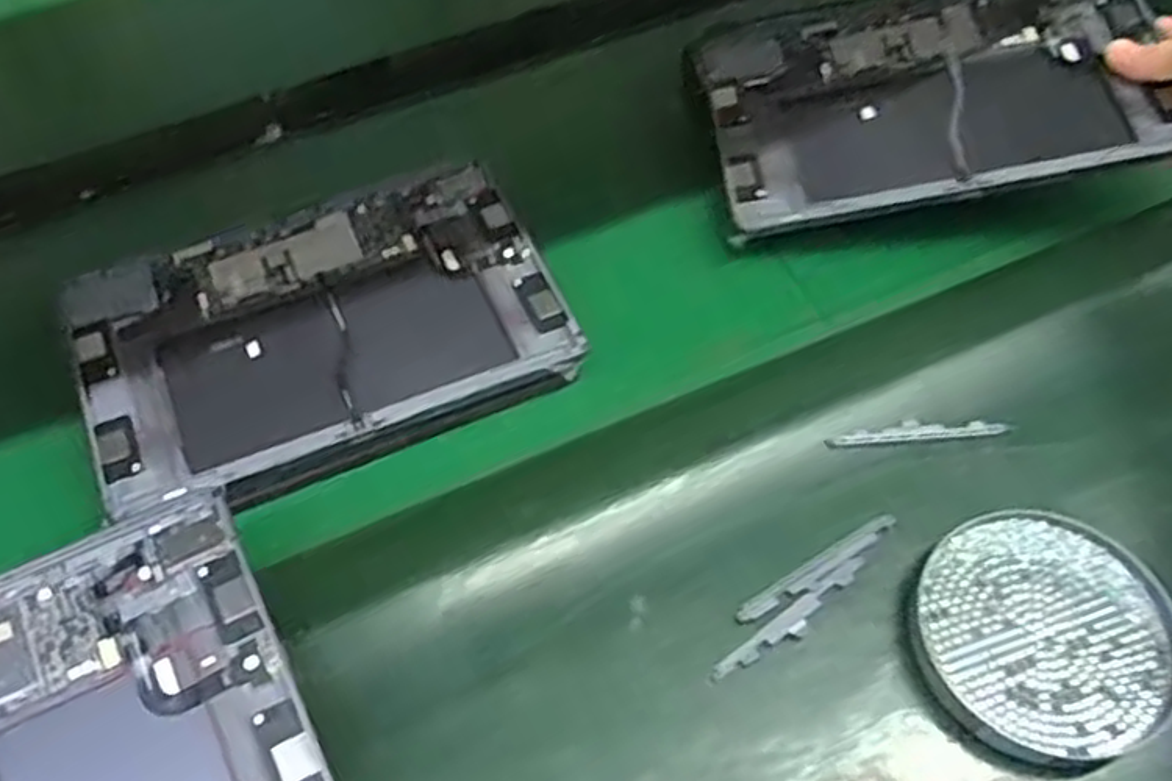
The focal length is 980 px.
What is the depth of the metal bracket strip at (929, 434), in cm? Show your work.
Edge pixels: (826, 439), (1010, 425)
Real size ≈ 9.6 cm
Size in pixels = √((1010 - 826)² + (439 - 425)²) = 185 px
Distance = focal length × real size / size in pixels = 980 × 9.6 / 185 = 50.9 cm
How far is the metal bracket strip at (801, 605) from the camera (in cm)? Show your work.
Edge pixels: (711, 679), (894, 517)
Real size ≈ 11.8 cm
Size in pixels = √((894 - 711)² + (679 - 517)²) = 244 px
Distance = focal length × real size / size in pixels = 980 × 11.8 / 244 = 47.4 cm
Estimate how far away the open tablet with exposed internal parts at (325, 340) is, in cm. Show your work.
Edge pixels: (85, 434), (558, 286)
Real size ≈ 27.0 cm
Size in pixels = √((558 - 85)² + (434 - 286)²) = 496 px
Distance = focal length × real size / size in pixels = 980 × 27.0 / 496 = 53.3 cm
